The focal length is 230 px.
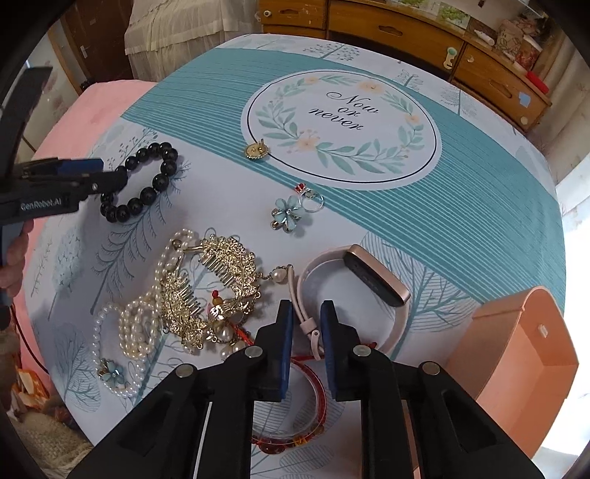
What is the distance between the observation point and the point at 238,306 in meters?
0.12

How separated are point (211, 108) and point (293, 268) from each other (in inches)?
8.11

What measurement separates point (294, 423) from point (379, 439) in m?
0.09

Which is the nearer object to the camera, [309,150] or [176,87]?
[309,150]

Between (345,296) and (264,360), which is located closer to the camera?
(264,360)

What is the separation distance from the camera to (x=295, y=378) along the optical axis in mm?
117

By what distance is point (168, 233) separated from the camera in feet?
0.48

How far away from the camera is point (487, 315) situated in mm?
111

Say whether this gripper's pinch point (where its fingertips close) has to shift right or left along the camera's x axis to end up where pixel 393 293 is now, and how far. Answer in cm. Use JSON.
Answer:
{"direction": "right", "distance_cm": 4.5}

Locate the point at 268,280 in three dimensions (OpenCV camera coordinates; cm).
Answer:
(-2.2, 1.6, 13.6)

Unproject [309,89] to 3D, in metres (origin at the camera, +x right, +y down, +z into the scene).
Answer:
(0.005, -0.184, 0.204)

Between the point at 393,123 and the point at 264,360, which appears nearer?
the point at 264,360

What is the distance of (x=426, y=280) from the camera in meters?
0.14

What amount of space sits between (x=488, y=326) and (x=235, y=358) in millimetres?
143

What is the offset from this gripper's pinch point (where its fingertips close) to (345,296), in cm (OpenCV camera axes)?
(2.3, -1.1, 0.4)

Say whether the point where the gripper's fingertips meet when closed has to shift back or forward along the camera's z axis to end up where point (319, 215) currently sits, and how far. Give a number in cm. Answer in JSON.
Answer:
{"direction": "forward", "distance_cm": 2.1}

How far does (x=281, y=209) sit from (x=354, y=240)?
2.09 inches

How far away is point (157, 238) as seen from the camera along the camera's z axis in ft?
0.48

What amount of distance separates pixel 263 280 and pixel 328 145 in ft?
0.40

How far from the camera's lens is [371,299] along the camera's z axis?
0.433 feet

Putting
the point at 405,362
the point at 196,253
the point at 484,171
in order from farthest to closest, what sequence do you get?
the point at 484,171
the point at 196,253
the point at 405,362

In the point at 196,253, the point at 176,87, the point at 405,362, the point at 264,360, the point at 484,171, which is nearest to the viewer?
the point at 264,360

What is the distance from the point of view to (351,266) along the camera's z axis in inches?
5.15

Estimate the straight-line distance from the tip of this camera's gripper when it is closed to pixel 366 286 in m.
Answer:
0.04

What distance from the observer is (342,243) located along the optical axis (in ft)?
0.47

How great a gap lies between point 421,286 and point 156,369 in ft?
0.62

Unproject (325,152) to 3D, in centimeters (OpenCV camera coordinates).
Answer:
(1.7, -8.2, 17.0)
